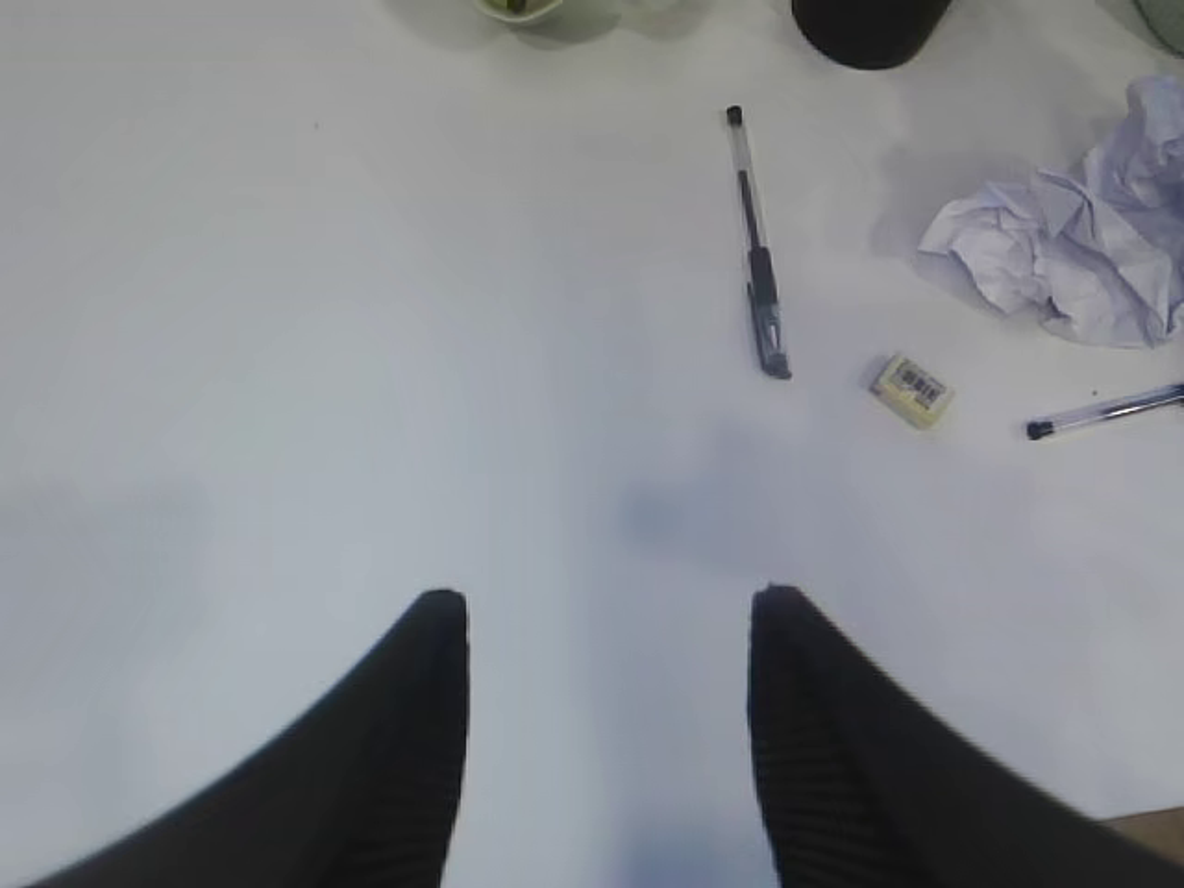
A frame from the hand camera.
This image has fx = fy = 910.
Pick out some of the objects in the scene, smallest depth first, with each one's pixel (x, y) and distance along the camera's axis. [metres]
small beige eraser: [901, 385]; 0.423 m
crumpled white paper: [1099, 256]; 0.431 m
clear black pen: [761, 280]; 0.437 m
clear black pen: [1103, 411]; 0.442 m

